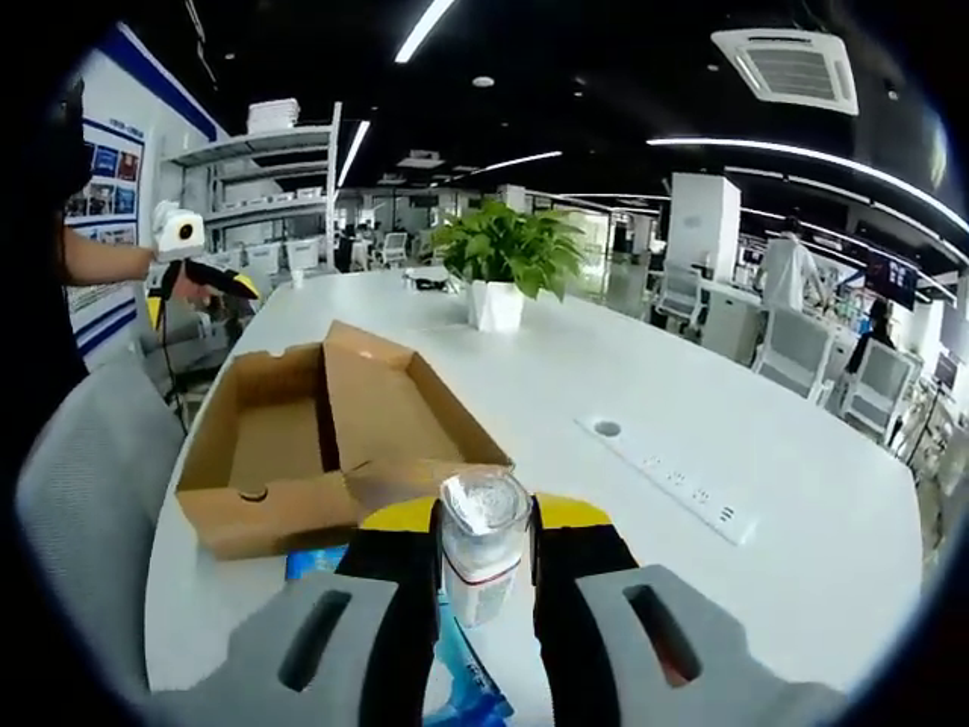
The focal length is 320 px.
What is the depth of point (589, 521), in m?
0.08
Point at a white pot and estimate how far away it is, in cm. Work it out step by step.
Location: (495, 303)
Opposite edges: (468, 305), (523, 305)
Span in pixels = 523 - 468 = 55 px
Real span ≈ 13.4 cm
Depth = focal length * real span / span in pixels = 320 * 13.4 / 55 = 78.0 cm
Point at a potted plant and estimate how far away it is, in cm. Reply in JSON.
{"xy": [509, 253], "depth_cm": 69.2}
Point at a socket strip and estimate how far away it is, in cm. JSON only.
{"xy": [701, 499], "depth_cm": 28.5}
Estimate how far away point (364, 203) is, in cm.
571.4
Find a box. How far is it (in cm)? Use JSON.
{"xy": [318, 435], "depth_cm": 37.1}
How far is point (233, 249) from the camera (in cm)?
175.9
